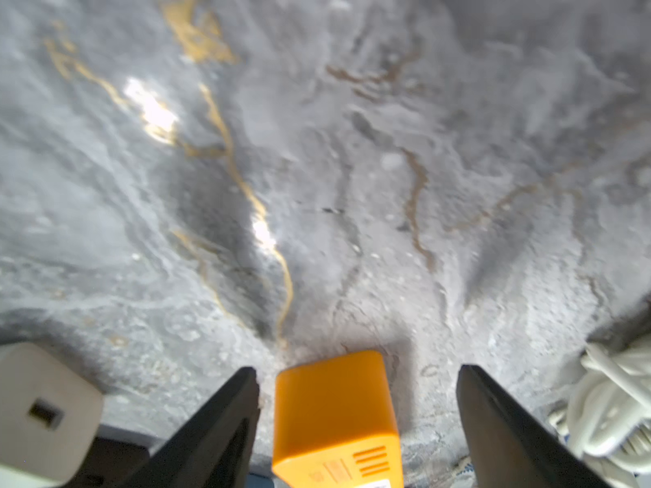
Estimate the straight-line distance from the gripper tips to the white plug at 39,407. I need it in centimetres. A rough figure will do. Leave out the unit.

10

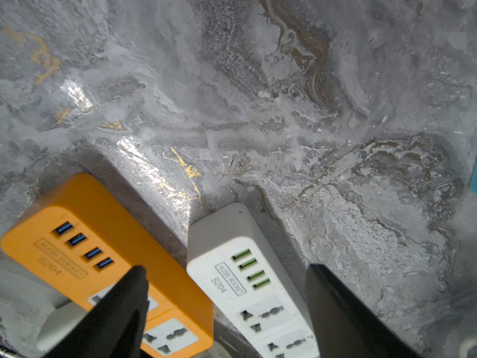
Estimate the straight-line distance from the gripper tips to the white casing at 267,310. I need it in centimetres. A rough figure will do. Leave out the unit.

10

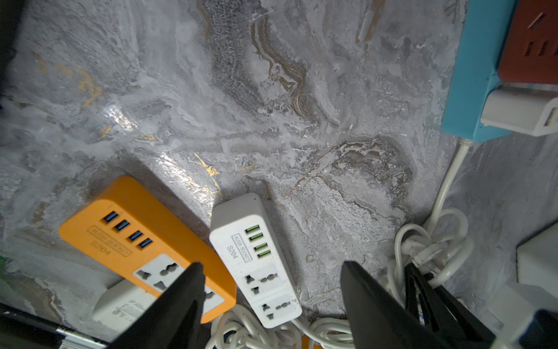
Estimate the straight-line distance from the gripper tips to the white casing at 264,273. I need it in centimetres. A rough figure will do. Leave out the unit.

11

